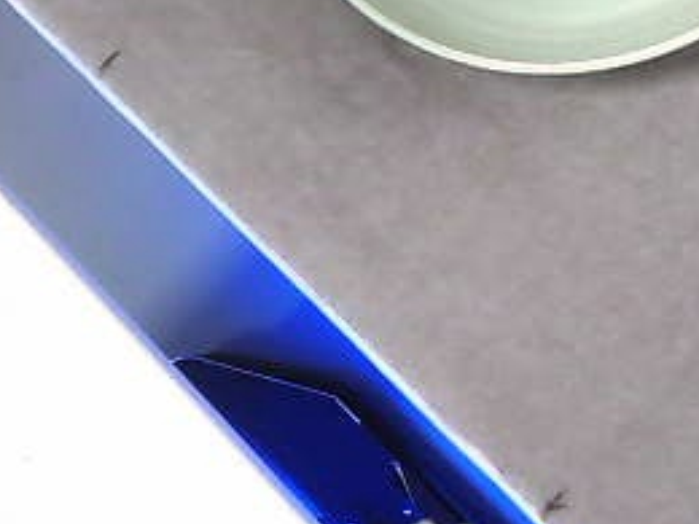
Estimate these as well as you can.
The distance from the camera to pixel (372,356) is 15.6 inches.
The distance from the camera to pixel (213,41) is 17.1 inches.
The distance from the camera to pixel (106,12) is 17.6 inches.
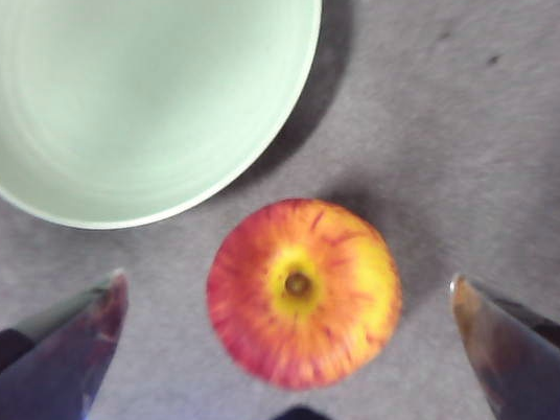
The distance from the camera to pixel (103,4) is 10.2 inches.
The distance from the camera to the apple seen at (304,292) is 6.4 inches.
The distance from the camera to pixel (552,286) is 7.9 inches.
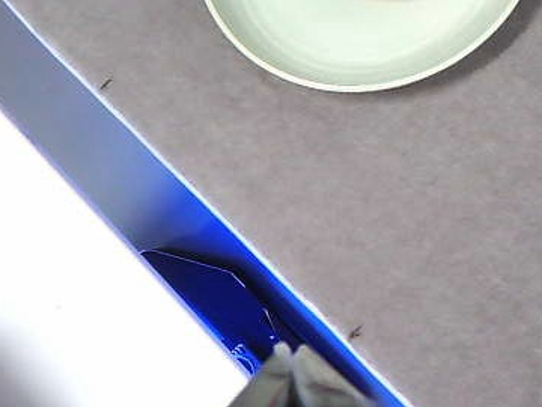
The distance from the camera to the plate seen at (283,6) is 16.8 inches.
The distance from the camera to pixel (187,330) is 15.2 inches.
The distance from the camera to pixel (456,348) is 14.2 inches.
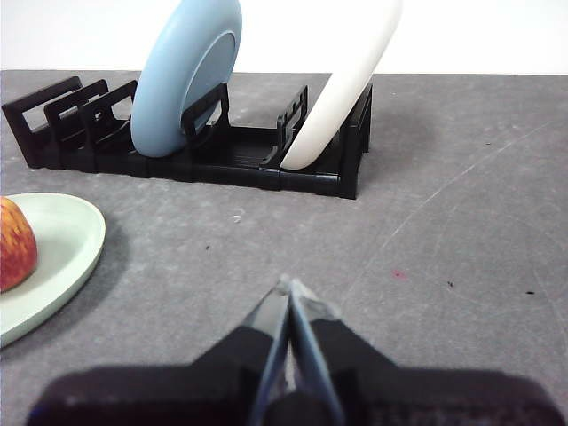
The distance from the camera to the apple seen at (13,257) is 11.5 inches.
The distance from the camera to pixel (21,197) is 15.1 inches.
The distance from the camera to the plate seen at (62,240) is 14.4 inches.
